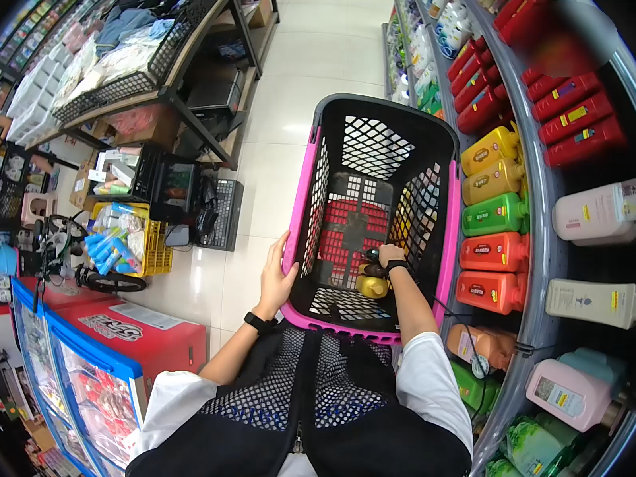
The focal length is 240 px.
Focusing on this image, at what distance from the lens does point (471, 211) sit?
0.554m

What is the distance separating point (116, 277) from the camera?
1.157 m

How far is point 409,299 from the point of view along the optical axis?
0.443 m

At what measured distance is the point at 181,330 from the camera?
3.605 feet

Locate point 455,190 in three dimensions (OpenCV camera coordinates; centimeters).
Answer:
(32.9, -11.6, 50.8)

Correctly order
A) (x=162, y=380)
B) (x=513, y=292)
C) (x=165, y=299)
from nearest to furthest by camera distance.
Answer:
(x=162, y=380) → (x=513, y=292) → (x=165, y=299)

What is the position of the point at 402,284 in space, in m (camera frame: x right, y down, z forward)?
(0.181, 0.097, 0.497)

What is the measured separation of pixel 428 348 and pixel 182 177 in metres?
2.398

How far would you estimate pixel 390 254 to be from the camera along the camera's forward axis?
2.034 ft

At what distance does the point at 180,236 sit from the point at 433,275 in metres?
1.178

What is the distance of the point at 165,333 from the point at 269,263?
0.953 m

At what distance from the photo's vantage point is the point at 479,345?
0.431 m

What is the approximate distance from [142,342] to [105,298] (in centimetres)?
60.5

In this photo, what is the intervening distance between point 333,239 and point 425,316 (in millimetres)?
573

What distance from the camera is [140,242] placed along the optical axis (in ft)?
3.500

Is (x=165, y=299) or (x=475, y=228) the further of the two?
(x=165, y=299)

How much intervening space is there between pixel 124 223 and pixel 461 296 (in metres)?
1.578

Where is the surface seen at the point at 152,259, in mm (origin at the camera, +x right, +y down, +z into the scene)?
(-950, 116, 1161)

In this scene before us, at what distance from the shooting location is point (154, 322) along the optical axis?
3.506 feet

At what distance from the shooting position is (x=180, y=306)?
1364 millimetres

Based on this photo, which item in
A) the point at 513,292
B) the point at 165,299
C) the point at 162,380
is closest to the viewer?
the point at 162,380

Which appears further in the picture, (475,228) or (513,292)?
(475,228)
